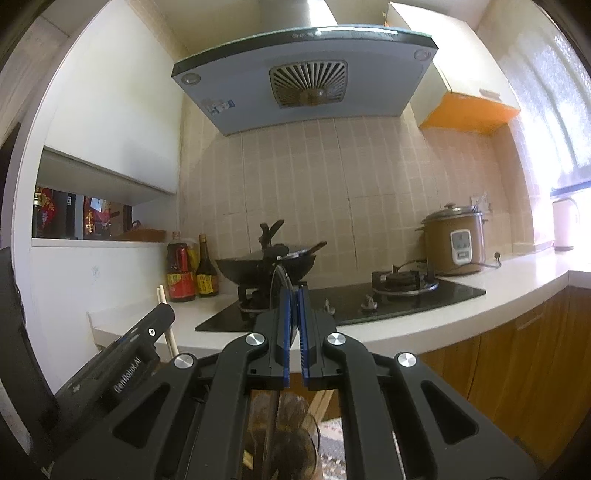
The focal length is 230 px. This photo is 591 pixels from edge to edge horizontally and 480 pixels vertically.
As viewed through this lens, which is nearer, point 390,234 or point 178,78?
point 178,78

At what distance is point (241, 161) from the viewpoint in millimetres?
1014

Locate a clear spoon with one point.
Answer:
(281, 278)

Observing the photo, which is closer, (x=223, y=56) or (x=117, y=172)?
(x=223, y=56)

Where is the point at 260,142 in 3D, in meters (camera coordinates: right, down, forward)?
(-0.157, -0.467, 1.008)

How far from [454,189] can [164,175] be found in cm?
140.5

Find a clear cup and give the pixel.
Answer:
(284, 435)

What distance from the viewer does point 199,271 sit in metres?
0.931

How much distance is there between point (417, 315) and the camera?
1.369ft

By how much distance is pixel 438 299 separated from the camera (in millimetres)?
473

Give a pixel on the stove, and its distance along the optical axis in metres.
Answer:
(369, 301), 0.480 metres

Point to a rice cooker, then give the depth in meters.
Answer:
[454, 240], 0.659 meters

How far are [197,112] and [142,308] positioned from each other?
3.425ft

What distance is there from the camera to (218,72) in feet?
1.891

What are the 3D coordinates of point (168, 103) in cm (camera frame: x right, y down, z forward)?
(-66.0, -72.1, 90.0)

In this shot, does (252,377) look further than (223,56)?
No

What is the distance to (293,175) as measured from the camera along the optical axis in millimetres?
986

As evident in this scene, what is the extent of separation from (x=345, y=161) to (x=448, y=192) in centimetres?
53.9

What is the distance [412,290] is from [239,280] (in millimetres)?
502

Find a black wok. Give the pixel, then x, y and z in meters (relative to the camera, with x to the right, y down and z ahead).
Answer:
(267, 264), at (-0.064, 0.059, 0.550)

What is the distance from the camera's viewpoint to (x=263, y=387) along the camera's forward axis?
6.8cm

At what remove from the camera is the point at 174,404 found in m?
0.044
